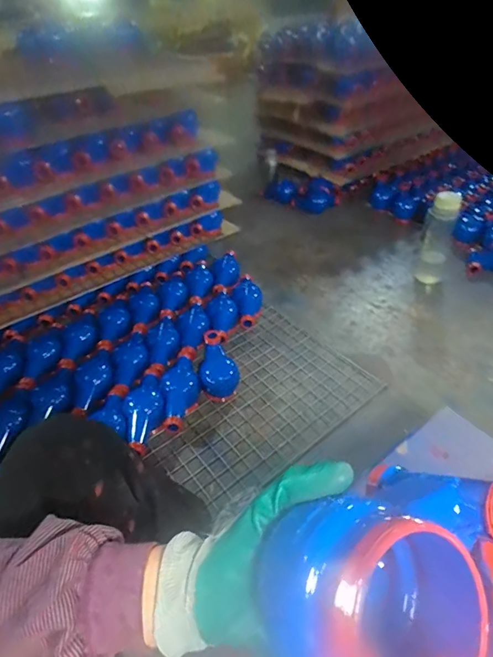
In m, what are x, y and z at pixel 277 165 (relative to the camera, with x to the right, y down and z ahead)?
(0.125, -0.668, 1.738)

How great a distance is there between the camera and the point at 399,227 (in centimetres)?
154.5

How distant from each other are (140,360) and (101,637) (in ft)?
2.628

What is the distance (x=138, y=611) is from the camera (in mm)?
266

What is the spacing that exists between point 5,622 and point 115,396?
0.713 meters

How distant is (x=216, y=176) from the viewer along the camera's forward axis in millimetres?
1229

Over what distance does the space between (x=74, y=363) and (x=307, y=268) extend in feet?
3.096

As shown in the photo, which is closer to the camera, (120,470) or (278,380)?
(120,470)

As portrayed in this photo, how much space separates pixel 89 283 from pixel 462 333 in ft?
3.437

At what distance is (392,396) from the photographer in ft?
3.213

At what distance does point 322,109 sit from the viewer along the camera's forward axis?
1.474 metres

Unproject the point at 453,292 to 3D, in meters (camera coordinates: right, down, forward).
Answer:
(0.604, -0.106, 1.241)

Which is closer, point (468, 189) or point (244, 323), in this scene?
point (244, 323)

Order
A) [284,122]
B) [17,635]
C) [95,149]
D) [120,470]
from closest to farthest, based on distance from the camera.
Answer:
[17,635]
[120,470]
[95,149]
[284,122]

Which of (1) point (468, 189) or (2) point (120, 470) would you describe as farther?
(1) point (468, 189)

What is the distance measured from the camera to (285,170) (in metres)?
1.739

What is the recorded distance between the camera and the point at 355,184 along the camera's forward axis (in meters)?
1.616

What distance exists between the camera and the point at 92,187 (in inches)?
42.94

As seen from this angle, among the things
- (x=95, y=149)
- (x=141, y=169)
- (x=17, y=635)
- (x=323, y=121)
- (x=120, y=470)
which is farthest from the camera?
(x=323, y=121)

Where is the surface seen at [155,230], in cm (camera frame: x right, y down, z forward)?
(-27.1, -29.2, 126.5)

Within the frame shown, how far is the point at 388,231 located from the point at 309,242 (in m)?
0.289

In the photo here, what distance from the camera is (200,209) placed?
1298mm

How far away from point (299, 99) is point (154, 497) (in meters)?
1.484
